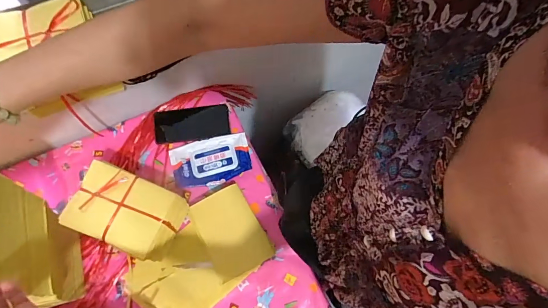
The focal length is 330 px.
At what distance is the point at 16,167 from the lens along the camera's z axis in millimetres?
711

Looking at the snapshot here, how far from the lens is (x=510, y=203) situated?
0.640 ft

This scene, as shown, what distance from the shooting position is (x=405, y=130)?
0.284 m

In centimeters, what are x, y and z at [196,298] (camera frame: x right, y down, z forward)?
(-14.8, 27.8, 63.8)

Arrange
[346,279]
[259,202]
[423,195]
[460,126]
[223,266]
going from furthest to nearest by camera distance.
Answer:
[259,202] > [223,266] > [346,279] > [423,195] > [460,126]

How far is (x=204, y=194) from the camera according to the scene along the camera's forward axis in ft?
2.320

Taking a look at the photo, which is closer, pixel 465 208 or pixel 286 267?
pixel 465 208

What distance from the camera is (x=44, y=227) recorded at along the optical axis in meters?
0.533

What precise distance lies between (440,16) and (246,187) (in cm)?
53.7

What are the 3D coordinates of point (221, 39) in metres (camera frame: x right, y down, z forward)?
(-0.053, -0.114, 0.330)

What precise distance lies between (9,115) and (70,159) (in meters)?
0.486

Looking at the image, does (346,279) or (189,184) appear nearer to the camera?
(346,279)

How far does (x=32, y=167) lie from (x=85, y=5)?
37.1 centimetres

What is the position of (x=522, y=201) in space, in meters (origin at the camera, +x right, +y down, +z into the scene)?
(0.141, 0.027, 0.189)

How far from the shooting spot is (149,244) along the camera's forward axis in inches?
22.18

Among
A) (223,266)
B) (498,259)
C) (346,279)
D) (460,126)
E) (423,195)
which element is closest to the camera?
(498,259)

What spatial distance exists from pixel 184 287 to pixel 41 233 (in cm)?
26.4

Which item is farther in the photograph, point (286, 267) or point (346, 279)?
point (286, 267)

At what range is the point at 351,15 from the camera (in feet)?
0.891

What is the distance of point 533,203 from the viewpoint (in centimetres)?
18.4

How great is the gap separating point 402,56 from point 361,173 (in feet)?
0.409

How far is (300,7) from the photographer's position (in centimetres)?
28.9

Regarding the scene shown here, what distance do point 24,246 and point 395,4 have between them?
561mm
